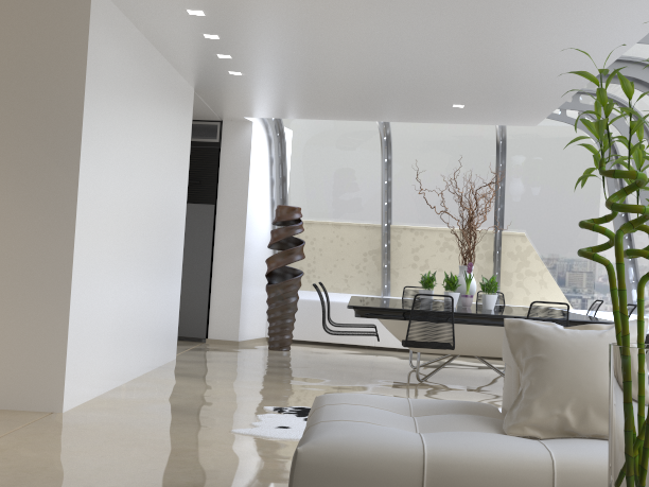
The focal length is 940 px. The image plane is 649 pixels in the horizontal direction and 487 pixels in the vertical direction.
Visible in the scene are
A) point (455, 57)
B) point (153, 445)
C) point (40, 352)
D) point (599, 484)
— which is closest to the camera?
point (599, 484)

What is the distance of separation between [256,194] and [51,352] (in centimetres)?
635

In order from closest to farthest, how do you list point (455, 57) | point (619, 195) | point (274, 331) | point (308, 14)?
point (619, 195), point (308, 14), point (455, 57), point (274, 331)

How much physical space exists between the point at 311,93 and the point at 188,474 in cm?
594

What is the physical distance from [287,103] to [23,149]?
182 inches

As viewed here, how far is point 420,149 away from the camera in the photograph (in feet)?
41.5

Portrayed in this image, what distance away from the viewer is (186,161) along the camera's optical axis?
398 inches

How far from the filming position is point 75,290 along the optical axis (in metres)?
6.55

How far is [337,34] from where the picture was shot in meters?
7.38

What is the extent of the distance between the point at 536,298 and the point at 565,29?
6.48m

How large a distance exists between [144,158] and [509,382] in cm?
480

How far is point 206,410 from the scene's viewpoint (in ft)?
22.5

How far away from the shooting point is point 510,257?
12.6 metres

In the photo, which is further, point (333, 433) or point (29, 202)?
point (29, 202)

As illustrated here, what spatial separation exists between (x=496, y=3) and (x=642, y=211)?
4264 mm

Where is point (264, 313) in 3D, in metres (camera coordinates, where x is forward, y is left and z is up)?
(13.13, 0.82, -0.97)

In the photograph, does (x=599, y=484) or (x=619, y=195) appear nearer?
(x=619, y=195)

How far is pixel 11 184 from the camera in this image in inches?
255

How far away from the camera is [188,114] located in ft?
33.0

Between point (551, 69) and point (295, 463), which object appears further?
point (551, 69)

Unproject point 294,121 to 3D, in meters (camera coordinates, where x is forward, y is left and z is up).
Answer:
(12.93, 0.40, 1.66)

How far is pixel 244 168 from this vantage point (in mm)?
12333

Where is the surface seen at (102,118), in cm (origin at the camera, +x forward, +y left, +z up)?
(692, 159, 90)
